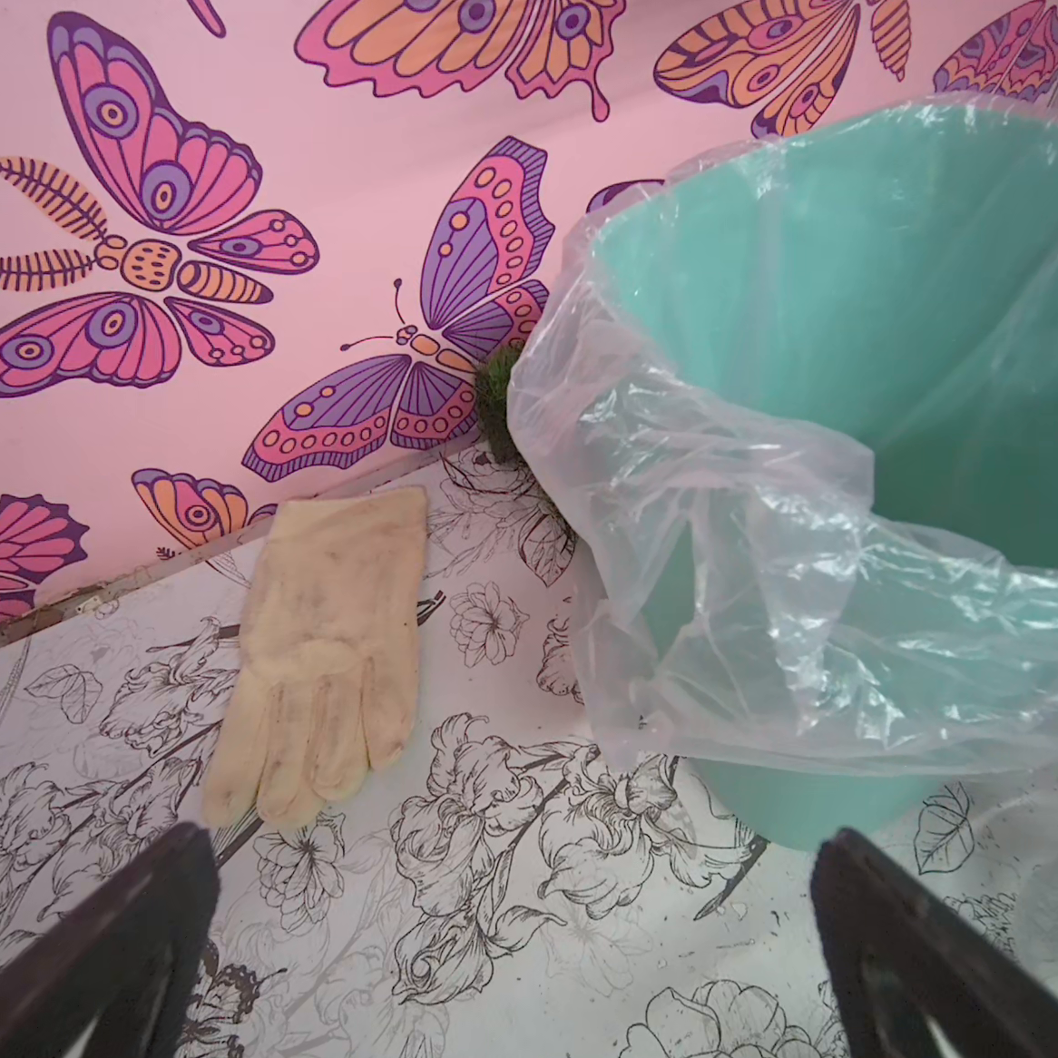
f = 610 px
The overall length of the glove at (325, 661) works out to 24 cm.
